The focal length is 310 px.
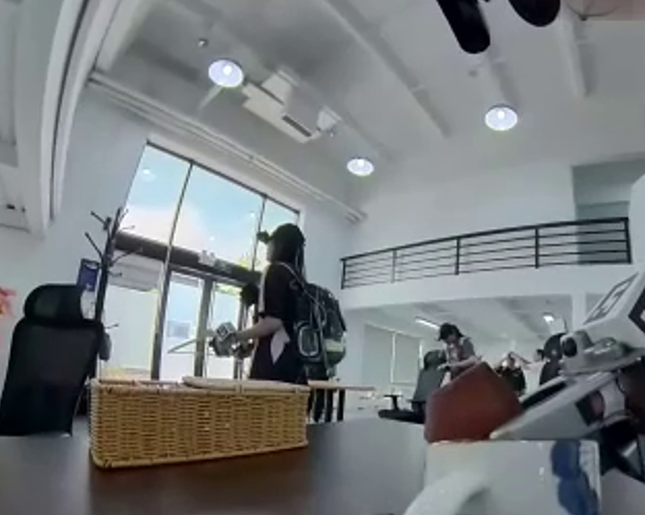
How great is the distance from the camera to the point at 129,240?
216.86 inches

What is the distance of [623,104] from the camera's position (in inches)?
156.12

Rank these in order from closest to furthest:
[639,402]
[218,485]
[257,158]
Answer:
[639,402]
[218,485]
[257,158]

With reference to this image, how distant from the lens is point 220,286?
6.30 metres

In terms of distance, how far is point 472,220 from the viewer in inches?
223.94

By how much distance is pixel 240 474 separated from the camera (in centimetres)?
32.0

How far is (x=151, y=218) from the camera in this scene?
581.8 centimetres

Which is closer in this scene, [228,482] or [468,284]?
[228,482]

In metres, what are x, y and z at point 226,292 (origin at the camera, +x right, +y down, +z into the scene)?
(-1.906, 0.635, 6.345)

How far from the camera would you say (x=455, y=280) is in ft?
18.26

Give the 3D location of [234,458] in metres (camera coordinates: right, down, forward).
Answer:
(-0.138, 0.266, 0.381)

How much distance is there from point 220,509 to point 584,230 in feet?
19.01

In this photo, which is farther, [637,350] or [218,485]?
[218,485]

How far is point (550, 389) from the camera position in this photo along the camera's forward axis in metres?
0.20

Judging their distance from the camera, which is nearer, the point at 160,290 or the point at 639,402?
the point at 639,402

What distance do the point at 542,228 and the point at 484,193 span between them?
1.40 m

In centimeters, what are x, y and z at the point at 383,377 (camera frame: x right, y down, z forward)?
(133.5, 271.6, 669.0)

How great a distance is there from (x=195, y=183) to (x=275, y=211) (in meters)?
1.78

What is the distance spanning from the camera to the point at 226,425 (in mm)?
394

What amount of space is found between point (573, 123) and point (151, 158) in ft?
24.81

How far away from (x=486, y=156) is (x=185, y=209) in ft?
19.14

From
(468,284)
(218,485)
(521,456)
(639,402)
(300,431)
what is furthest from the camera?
(468,284)

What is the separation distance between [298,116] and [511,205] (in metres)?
4.11
